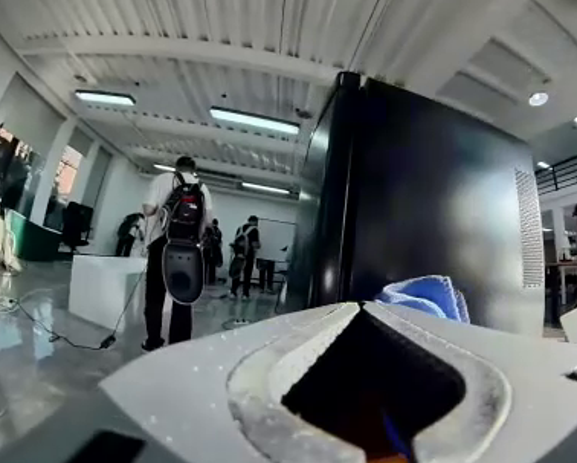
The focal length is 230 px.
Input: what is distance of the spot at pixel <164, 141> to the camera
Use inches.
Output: Estimated at 184.6 in.
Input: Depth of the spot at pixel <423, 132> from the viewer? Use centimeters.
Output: About 25.7 cm.
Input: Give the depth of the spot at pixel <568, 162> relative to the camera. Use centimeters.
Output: 263.4 cm or so.
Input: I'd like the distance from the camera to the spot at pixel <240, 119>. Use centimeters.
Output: I'd estimate 293.8 cm.
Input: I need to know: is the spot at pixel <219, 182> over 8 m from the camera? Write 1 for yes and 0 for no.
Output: 0
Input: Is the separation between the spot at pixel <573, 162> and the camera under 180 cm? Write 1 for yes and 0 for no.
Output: 0
